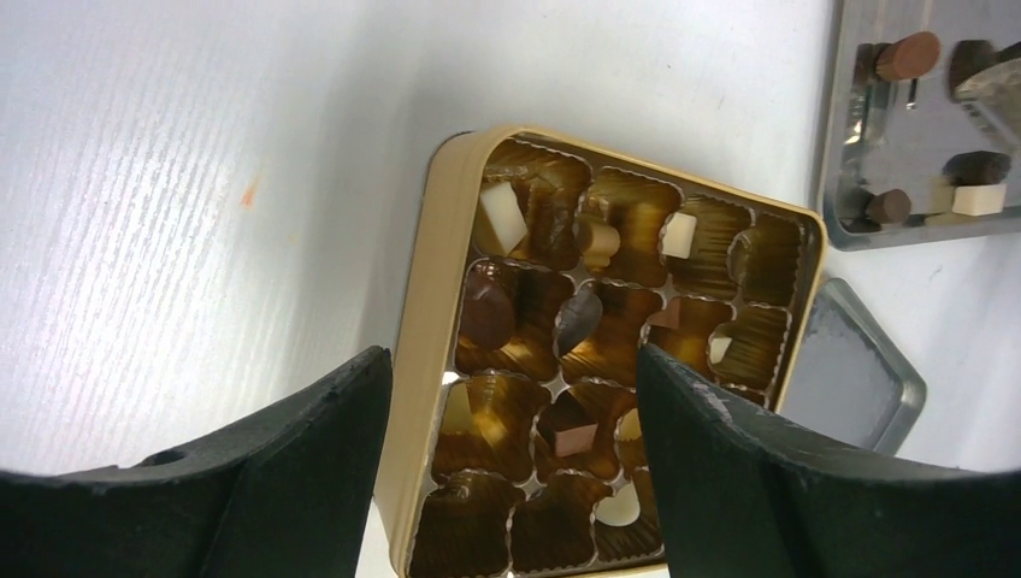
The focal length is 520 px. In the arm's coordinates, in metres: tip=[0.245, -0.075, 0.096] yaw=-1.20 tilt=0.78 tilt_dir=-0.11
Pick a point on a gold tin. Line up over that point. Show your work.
Gold tin: at (477, 487)
Where the gripper would land: (431, 296)
Error right in the image ≈ 0.006 m
Error up in the image ≈ -0.074 m
Image right, in the arm's axes = (cos(yaw), sin(yaw)) = (cos(-1.20), sin(-1.20)) = (0.362, -0.932)
Image up, in the arm's axes = (-sin(yaw), cos(yaw)) = (0.932, 0.362)
Move = error right × image right + error up × image up = 0.006 × (0.362, -0.932) + (-0.074) × (0.932, 0.362) = (-0.067, -0.032) m
Goal = tip + move = (0.245, -0.075) + (-0.067, -0.032) = (0.178, -0.107) m
Distance to move = √((-0.067)² + (-0.032)²) = 0.074 m
Lined up already (within 0.02 m)? 0.074 ≥ 0.02, so no
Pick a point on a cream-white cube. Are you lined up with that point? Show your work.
Cream-white cube: at (678, 231)
Where the gripper would land: (431, 296)
Error right in the image ≈ 0.105 m
Error up in the image ≈ 0.026 m
Image right, in the arm's axes = (cos(yaw), sin(yaw)) = (cos(-1.20), sin(-1.20)) = (0.362, -0.932)
Image up, in the arm's axes = (-sin(yaw), cos(yaw)) = (0.932, 0.362)
Move = error right × image right + error up × image up = 0.105 × (0.362, -0.932) + 0.026 × (0.932, 0.362) = (0.062, -0.088) m
Goal = tip + move = (0.245, -0.075) + (0.062, -0.088) = (0.307, -0.163) m
Distance to move = √(0.062² + (-0.088)²) = 0.108 m
Lined up (within 0.02 m)? 0.108 ≥ 0.02, so no
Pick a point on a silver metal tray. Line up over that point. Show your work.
Silver metal tray: at (891, 143)
Where the gripper would land: (431, 296)
Error right in the image ≈ 0.308 m
Error up in the image ≈ 0.071 m
Image right, in the arm's axes = (cos(yaw), sin(yaw)) = (cos(-1.20), sin(-1.20)) = (0.362, -0.932)
Image up, in the arm's axes = (-sin(yaw), cos(yaw)) = (0.932, 0.362)
Move = error right × image right + error up × image up = 0.308 × (0.362, -0.932) + 0.071 × (0.932, 0.362) = (0.178, -0.261) m
Goal = tip + move = (0.245, -0.075) + (0.178, -0.261) = (0.423, -0.336) m
Distance to move = √(0.178² + (-0.261)²) = 0.316 m
Lined up already (within 0.02 m)? 0.316 ≥ 0.02, so no
